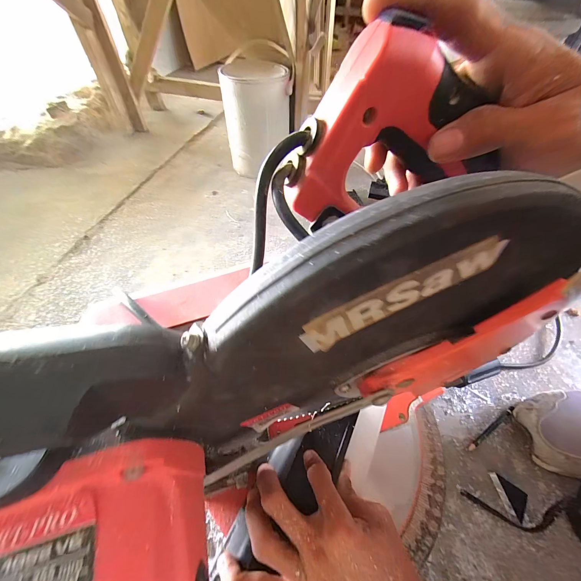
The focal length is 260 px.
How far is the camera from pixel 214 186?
2.483ft

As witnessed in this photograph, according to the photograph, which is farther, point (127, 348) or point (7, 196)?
point (7, 196)

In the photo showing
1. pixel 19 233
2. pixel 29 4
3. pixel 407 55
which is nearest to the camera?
pixel 407 55

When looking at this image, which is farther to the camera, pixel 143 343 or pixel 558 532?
pixel 558 532

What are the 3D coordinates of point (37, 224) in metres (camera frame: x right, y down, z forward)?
(-0.594, -0.153, 0.633)

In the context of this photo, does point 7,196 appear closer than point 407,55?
No

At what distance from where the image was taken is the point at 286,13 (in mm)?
540

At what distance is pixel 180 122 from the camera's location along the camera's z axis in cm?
100.3

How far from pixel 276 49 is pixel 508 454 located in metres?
0.96

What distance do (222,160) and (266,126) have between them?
0.20m

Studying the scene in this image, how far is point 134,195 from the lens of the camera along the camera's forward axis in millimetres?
725

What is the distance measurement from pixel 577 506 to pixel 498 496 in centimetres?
9.0

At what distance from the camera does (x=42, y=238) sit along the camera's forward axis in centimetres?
60.3

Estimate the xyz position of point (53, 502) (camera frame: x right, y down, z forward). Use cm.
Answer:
(-10.1, 9.1, 11.1)

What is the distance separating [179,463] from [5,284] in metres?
0.62

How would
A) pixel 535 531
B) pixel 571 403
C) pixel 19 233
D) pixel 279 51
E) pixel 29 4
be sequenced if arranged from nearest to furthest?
pixel 535 531 < pixel 571 403 < pixel 19 233 < pixel 279 51 < pixel 29 4

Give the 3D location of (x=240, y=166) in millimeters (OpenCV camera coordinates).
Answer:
(-146, -361, 783)

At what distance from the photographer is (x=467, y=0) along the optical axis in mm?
128

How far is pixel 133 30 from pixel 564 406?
4.844 ft

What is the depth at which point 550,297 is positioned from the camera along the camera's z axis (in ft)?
0.42

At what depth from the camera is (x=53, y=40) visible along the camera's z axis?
35.46 inches

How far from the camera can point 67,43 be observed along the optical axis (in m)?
0.91

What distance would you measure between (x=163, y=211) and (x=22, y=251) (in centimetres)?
29.5
